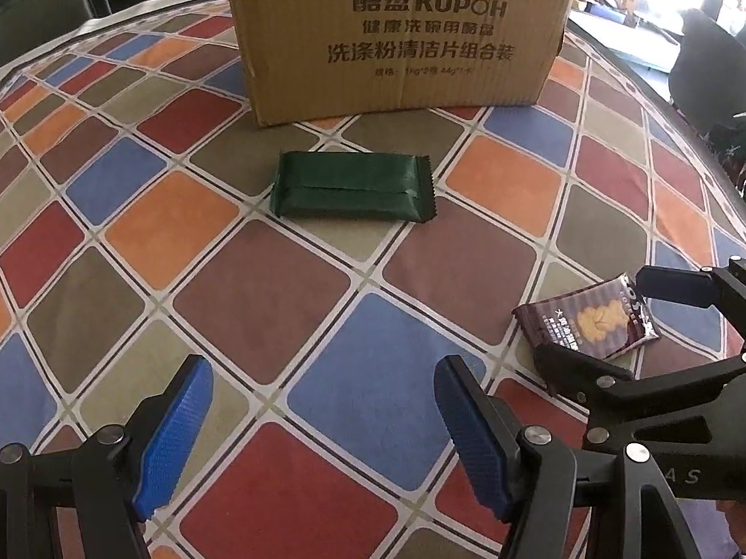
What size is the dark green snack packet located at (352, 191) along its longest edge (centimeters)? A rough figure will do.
Approximately 9 centimeters.

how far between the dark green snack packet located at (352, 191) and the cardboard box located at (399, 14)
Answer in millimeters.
Approximately 114 millimeters.

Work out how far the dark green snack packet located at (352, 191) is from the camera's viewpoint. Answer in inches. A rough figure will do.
Approximately 8 inches.

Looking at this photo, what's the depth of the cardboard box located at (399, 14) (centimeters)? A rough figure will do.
Approximately 19 centimeters.

